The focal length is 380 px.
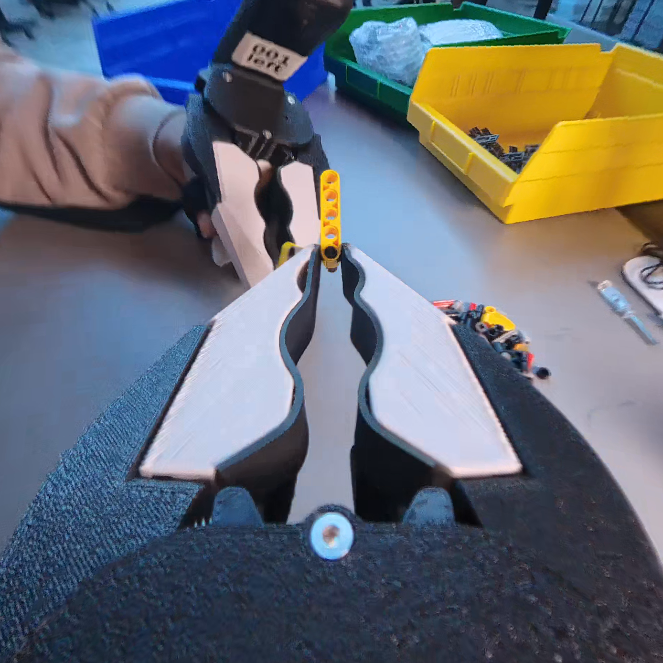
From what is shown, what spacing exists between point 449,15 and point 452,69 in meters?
0.313

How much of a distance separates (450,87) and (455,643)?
0.515 meters

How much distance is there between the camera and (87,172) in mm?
297

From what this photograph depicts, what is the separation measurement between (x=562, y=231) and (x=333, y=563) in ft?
1.291

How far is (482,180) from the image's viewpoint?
341 millimetres

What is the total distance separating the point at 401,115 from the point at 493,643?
544mm

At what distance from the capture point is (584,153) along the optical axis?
29.9 cm

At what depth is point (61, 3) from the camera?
3.435 metres

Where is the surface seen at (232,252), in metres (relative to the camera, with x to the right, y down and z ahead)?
(-0.052, -0.044, 0.201)

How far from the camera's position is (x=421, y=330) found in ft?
0.306

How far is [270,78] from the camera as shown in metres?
0.233

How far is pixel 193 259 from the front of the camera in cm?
30.5

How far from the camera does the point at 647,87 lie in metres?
0.431

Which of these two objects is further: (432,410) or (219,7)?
(219,7)

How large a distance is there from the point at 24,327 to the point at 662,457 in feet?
1.288

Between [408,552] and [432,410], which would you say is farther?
[432,410]

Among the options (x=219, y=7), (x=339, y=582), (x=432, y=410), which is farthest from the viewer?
(x=219, y=7)

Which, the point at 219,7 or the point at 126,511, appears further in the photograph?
the point at 219,7

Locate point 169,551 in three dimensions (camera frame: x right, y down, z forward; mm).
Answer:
(-21, 28, 54)

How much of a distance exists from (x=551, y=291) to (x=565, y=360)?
69 millimetres

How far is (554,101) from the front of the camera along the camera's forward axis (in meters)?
0.474

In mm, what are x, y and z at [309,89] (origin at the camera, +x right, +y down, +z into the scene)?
(-32, -370, 539)

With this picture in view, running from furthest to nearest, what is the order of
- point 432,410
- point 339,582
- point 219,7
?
1. point 219,7
2. point 432,410
3. point 339,582
